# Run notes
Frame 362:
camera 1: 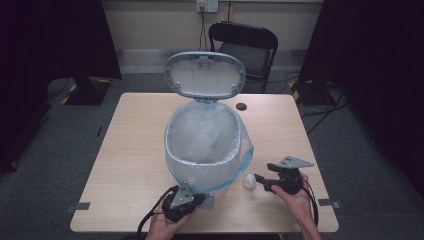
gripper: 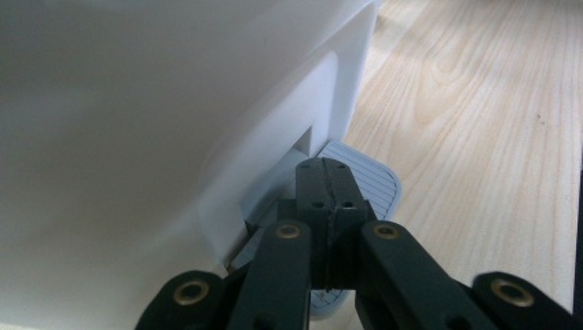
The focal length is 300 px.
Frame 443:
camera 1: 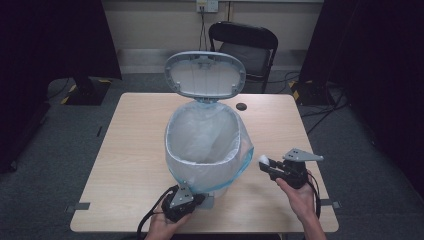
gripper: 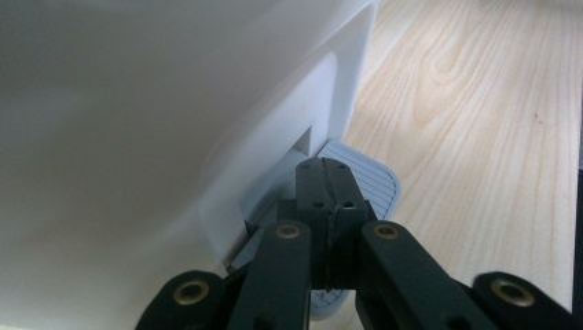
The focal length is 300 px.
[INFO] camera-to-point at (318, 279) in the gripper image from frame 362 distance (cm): 8.2
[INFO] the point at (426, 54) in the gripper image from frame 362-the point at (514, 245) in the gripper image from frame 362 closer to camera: point at (514, 245) in the gripper image from frame 362
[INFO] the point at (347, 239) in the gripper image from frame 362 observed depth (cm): 8.0
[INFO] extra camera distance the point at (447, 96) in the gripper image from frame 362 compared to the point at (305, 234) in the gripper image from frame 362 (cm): 10.3
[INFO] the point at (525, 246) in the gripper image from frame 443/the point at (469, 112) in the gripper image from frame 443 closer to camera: point at (525, 246) in the gripper image from frame 443
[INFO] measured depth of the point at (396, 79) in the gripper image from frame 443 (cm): 18.3
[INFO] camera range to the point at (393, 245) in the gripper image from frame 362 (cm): 6.7
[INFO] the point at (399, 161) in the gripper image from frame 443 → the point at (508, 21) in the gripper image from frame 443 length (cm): 17.3
